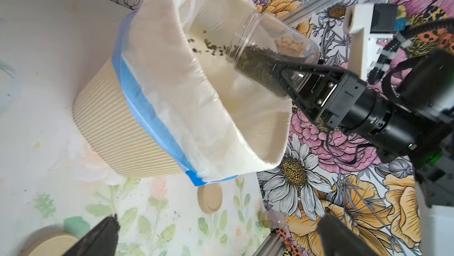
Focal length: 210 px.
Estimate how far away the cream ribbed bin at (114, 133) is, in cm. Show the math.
Physical span ≈ 16.5 cm
Edges: (88, 84), (148, 176)
Span in the image = sqrt((148 - 88)^2 + (176 - 84)^2) = 110 px
Depth = focal length * physical span / span in the image = 210 * 16.5 / 110 = 31.5 cm
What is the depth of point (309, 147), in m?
0.77
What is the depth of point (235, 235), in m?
0.62
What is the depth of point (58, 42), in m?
0.38
